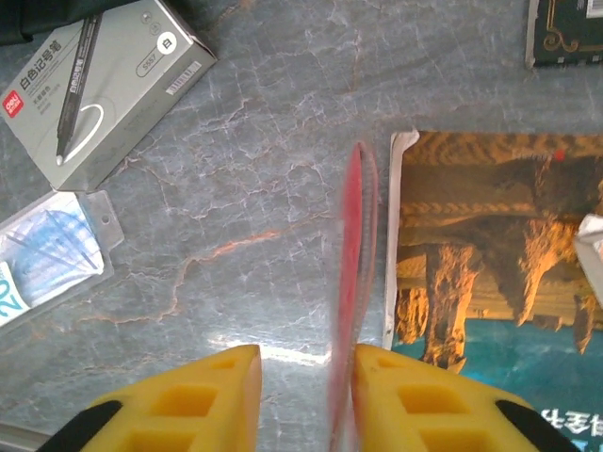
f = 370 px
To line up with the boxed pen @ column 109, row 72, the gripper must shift left.
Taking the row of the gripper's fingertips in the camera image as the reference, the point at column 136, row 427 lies below it.
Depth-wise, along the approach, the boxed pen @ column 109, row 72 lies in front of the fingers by 20 centimetres.
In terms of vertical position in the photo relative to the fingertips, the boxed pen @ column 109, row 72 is further up.
